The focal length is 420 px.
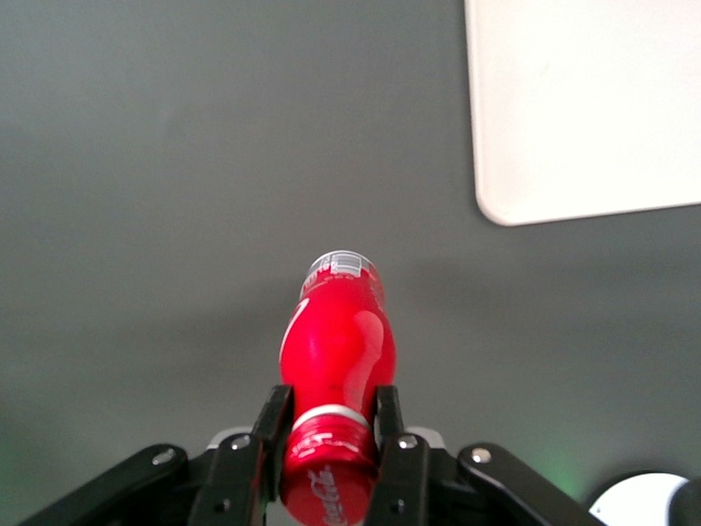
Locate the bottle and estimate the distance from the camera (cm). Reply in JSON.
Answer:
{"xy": [335, 349], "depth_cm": 16.8}

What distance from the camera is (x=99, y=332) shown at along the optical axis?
432 mm

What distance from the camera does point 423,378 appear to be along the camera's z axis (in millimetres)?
448

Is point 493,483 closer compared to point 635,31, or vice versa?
point 493,483

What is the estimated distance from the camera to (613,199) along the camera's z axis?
1.292 ft

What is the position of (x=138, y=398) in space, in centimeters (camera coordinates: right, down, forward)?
(-23.5, 14.6, 45.5)

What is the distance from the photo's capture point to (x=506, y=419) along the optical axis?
464 millimetres

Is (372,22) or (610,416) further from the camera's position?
(610,416)

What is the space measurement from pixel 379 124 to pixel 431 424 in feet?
1.054

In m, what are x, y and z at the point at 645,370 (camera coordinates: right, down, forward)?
(0.312, 0.115, 0.449)

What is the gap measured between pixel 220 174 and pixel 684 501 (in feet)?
1.934

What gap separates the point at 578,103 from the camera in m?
0.370

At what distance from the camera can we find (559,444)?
0.474m

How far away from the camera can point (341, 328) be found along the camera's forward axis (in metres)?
0.179

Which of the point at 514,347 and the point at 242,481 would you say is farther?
the point at 514,347

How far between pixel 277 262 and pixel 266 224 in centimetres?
3.9

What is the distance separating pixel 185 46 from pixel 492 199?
11.88 inches

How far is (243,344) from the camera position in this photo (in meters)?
0.437

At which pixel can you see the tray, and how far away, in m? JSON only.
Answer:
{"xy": [581, 110], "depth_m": 0.372}
